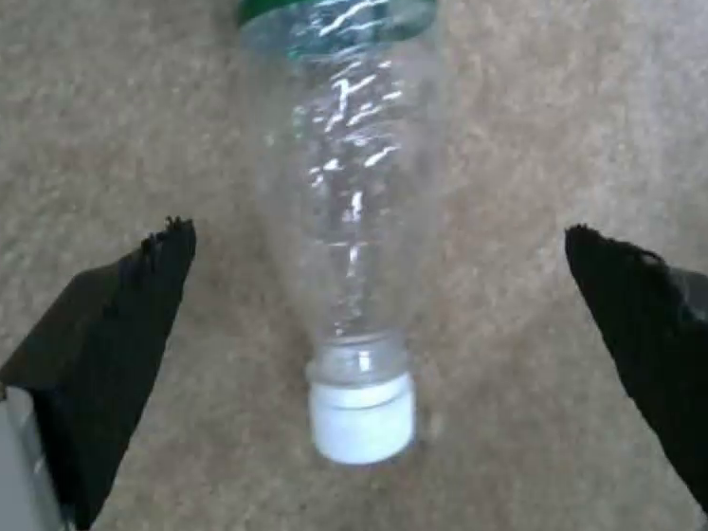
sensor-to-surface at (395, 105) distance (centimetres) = 12.0
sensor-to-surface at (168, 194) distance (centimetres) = 13.8
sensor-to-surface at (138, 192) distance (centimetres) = 13.4
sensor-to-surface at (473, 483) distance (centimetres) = 19.6
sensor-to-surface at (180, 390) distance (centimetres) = 14.1
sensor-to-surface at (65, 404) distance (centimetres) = 6.9
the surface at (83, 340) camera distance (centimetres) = 7.5
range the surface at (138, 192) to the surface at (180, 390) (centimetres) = 4.7
